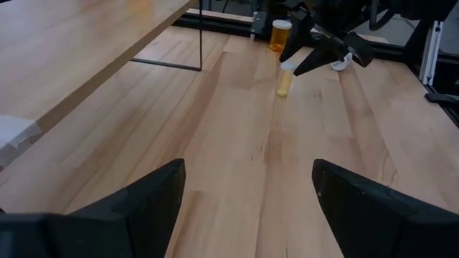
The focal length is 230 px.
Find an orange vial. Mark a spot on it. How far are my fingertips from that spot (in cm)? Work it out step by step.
Where the fingertips would meet: at (252, 172), depth ≈ 11.0 cm
Orange vial: at (281, 25), depth ≈ 58.7 cm
Forward = object depth − fingertip depth = 58.7 − 11.0 = 47.7 cm
Right of the fingertips ≈ 11.8 cm
Down from the fingertips ≈ -28.9 cm
Straight-line distance = √(forward² + right² + down²) = √(47.7² + 11.8² + (-28.9)²) = 57.0 cm
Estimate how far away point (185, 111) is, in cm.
39.1
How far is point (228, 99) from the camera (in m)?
0.426
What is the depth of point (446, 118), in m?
0.446
